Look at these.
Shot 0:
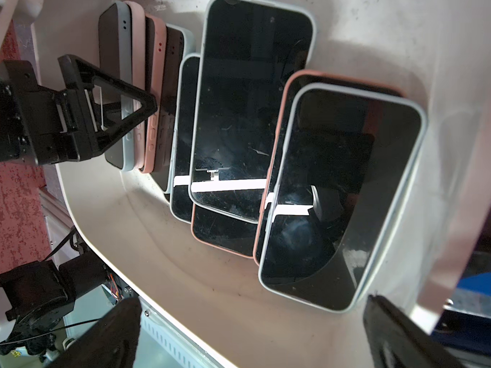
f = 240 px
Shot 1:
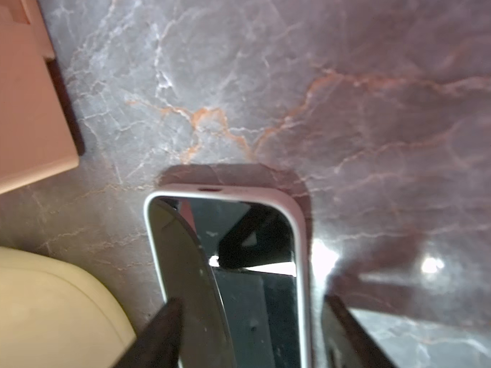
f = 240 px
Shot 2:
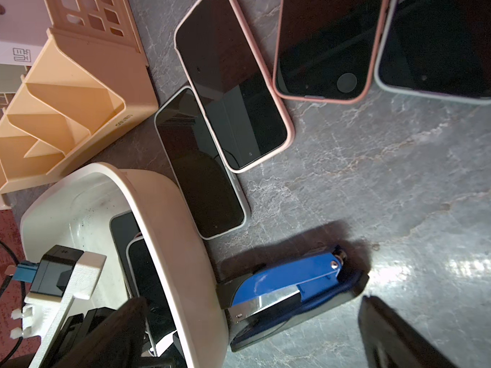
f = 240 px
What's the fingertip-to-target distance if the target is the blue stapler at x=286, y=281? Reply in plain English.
The Euclidean distance from the gripper fingertips to the blue stapler at x=286, y=281 is 124 mm.
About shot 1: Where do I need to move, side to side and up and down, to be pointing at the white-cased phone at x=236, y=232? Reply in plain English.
Aiming the tool tip at the white-cased phone at x=236, y=232 without moving forward requires 6 mm left and 24 mm up.
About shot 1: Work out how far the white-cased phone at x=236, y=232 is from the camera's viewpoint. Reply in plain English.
Judging by eye, the white-cased phone at x=236, y=232 is 98 mm from the camera.
